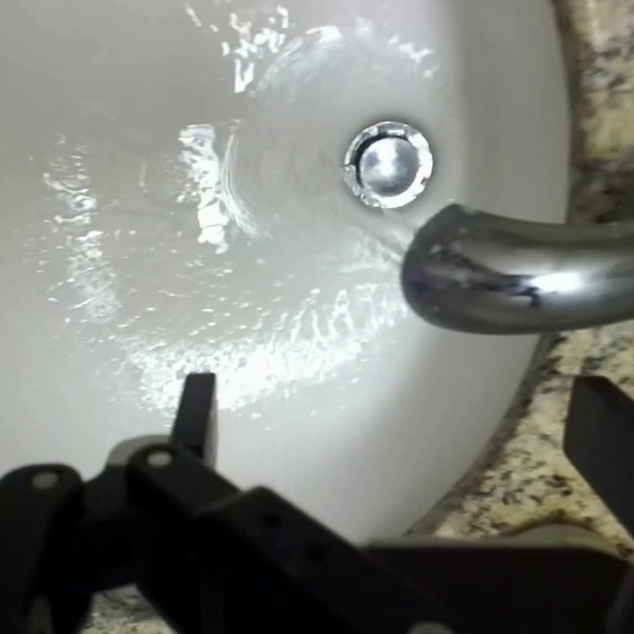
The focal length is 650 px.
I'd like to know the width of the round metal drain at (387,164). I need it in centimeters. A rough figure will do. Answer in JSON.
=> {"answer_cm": 5}
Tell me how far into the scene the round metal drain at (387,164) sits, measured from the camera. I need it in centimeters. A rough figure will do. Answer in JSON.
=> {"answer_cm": 40}
